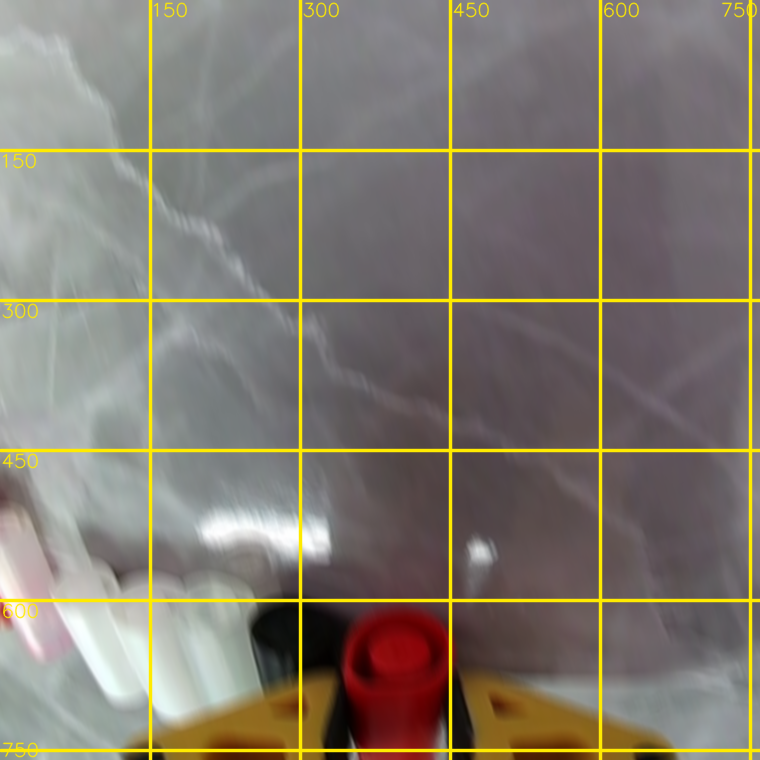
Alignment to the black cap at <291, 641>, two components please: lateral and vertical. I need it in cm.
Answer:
Left: 2 cm, then up: 1 cm.
